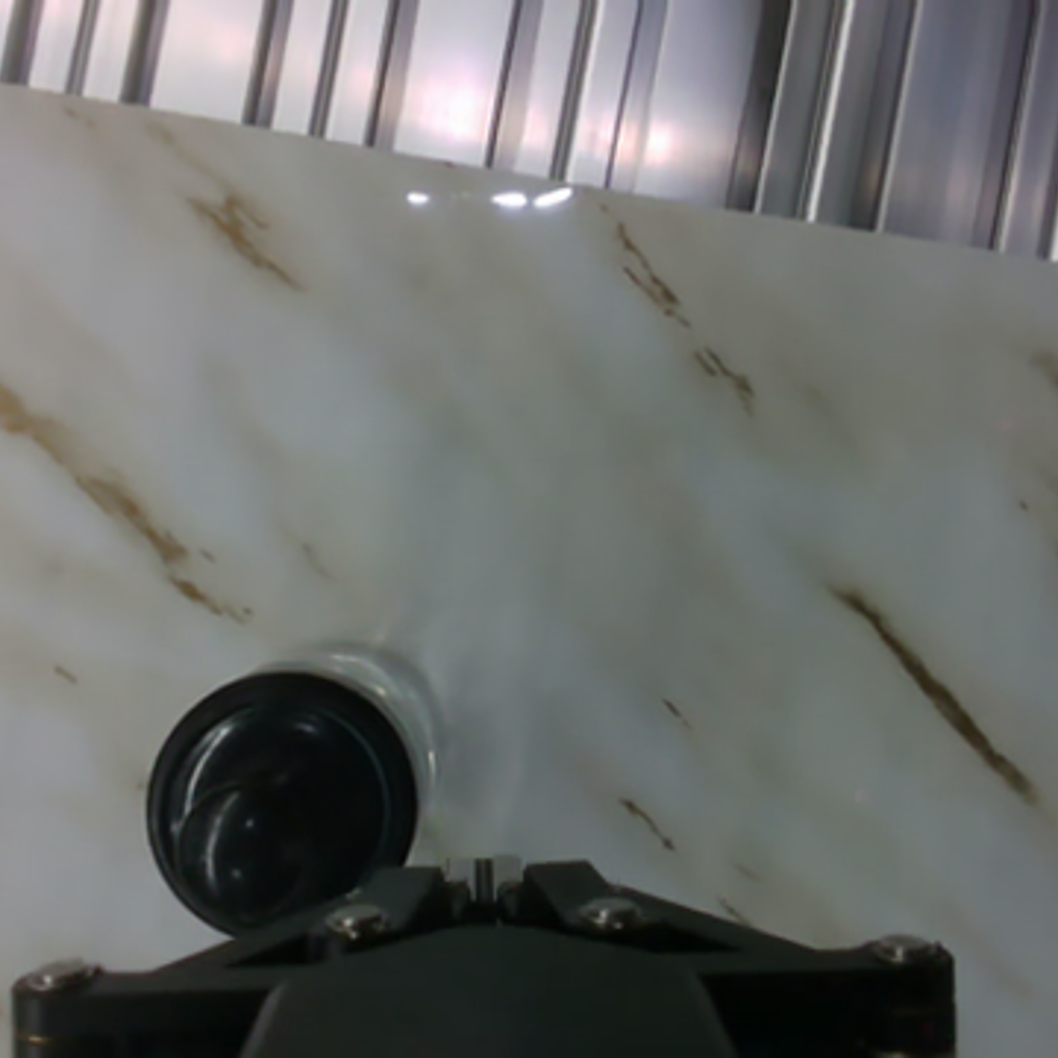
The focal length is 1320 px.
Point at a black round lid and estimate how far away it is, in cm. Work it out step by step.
Pixel: (280, 792)
Opposite edges: (152, 839), (402, 744)
Span in the image = √((402 − 152)² + (839 − 744)²) = 267 px
Actual span ≈ 6.2 cm
Distance from the camera = focal length × actual span ÷ span in the image = 1320 × 6.2 ÷ 267 = 30.7 cm
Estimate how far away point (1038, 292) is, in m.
0.437
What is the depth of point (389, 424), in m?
0.433
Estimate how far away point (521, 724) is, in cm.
43.0
